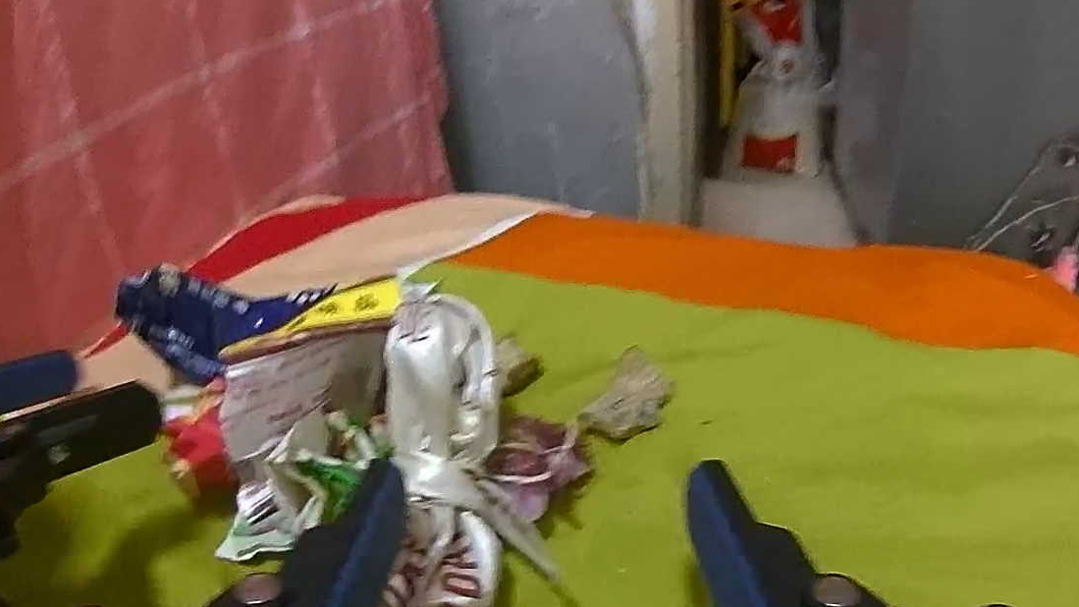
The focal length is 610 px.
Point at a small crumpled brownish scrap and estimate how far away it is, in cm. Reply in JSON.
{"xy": [631, 398], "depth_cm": 19.0}
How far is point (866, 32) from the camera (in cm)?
97.7
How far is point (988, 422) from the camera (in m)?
0.154
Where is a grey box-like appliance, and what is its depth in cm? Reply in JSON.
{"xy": [985, 34], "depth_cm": 68.7}
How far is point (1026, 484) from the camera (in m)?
0.130
